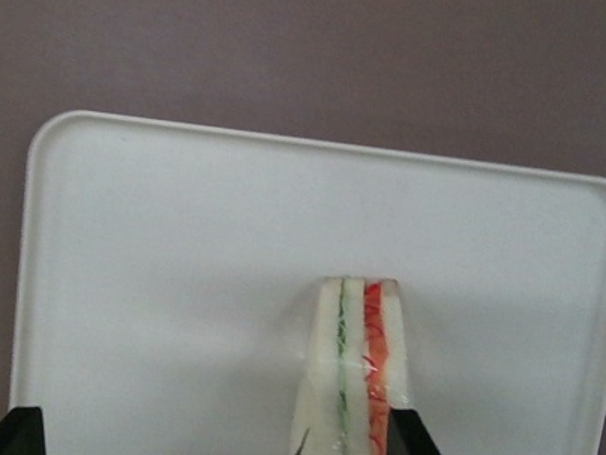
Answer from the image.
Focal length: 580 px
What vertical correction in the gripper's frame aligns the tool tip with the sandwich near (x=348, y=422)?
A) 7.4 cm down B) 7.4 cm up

A

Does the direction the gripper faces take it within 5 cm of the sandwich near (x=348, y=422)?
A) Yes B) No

B

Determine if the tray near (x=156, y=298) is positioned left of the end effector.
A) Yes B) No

A

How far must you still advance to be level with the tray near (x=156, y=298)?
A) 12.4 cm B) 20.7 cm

B

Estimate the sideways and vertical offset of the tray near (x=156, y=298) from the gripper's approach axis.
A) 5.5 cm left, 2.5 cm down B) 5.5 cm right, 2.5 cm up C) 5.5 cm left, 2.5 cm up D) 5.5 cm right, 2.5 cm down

A

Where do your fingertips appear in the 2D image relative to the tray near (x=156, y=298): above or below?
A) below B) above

A

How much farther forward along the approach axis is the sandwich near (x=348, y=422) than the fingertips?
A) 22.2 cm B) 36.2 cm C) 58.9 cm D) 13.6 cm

D

